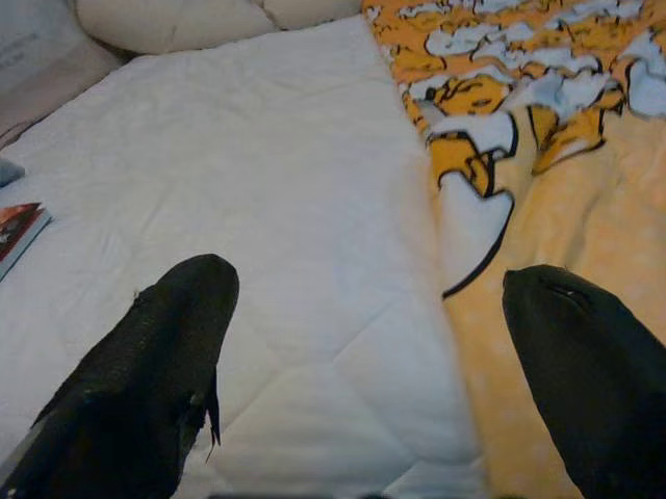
The distance from the camera to the point at column 474, row 168 is 370 mm.
The point at column 562, row 225 is at a depth of 336 mm.
In terms of distance to the camera, between the point at column 604, row 19 and the point at column 460, row 258 the larger belongs to the point at column 604, row 19.
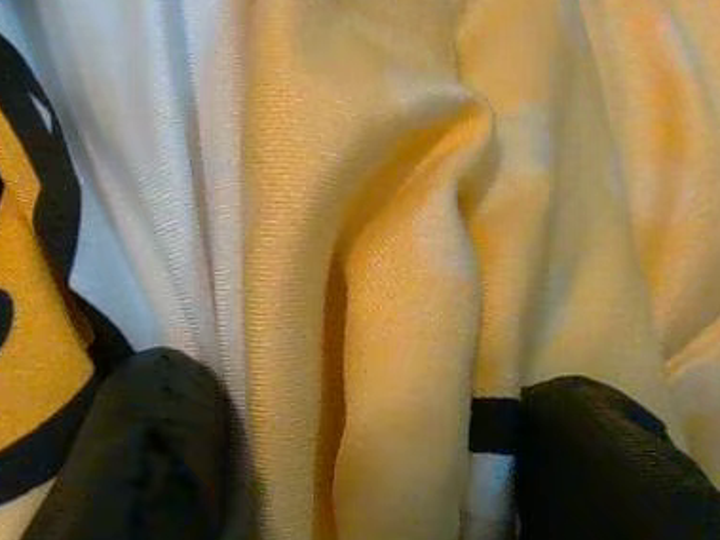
The distance from the camera to the point at column 227, row 495 is 87 mm.
The point at column 367, row 99 is at a depth of 90 mm.
In terms of distance to the camera, between the point at column 587, row 202 and the point at column 363, row 286 the larger belongs to the point at column 587, row 202.
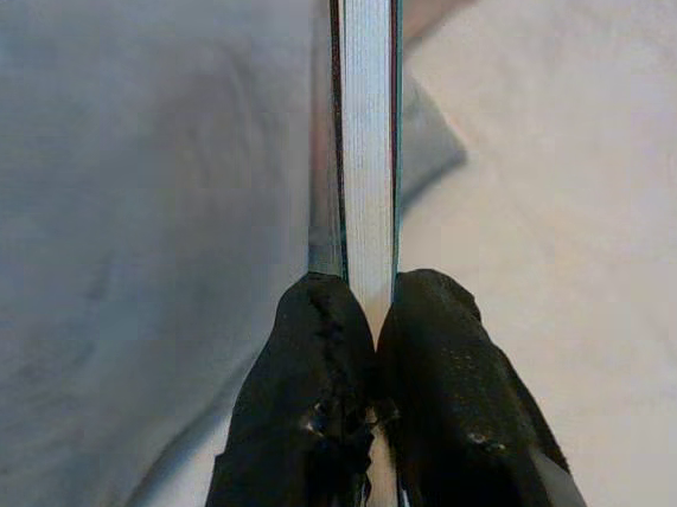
The distance from the camera to the point at column 24, row 390 is 173 mm.
The point at column 620, row 373 is at a depth of 270 mm.
In terms of distance to the camera, between the point at column 142, row 58 and the point at column 530, row 273 the larger belongs to the point at column 530, row 273.
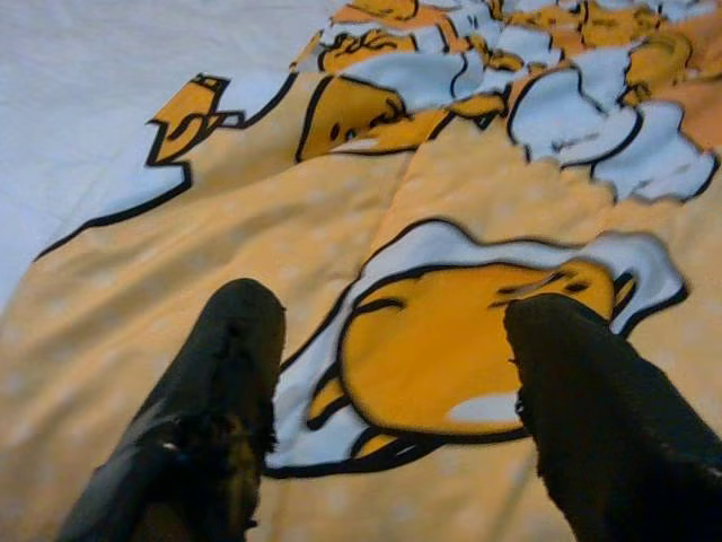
The distance from the camera to the point at column 328, row 366 is 234 mm.
The point at column 291, row 420 is at a depth of 223 mm.
In terms of distance to the camera, between the point at column 587, row 59 and the point at column 126, row 22 the larger belongs to the point at column 126, row 22.
